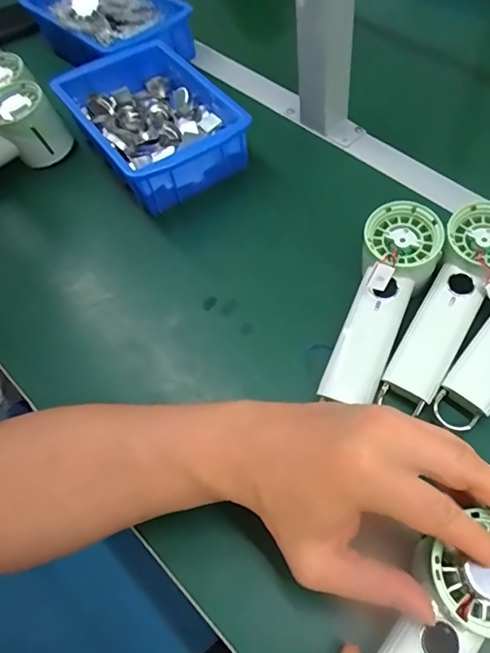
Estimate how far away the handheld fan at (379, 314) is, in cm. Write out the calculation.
Edge pixels: (413, 201), (356, 403)
Actual size ≈ 16.6 cm
Size in pixels = √((413 - 356)² + (403 - 201)²) = 210 px
Focal length ≈ 470 px
Depth = focal length · actual size / size in pixels = 470 · 16.6 / 210 = 37.2 cm
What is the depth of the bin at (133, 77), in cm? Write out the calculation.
Edge pixels: (107, 56), (214, 184)
Actual size ≈ 18.0 cm
Size in pixels = √((214 - 107)² + (184 - 56)²) = 167 px
Depth = focal length · actual size / size in pixels = 470 · 18.0 / 167 = 50.7 cm
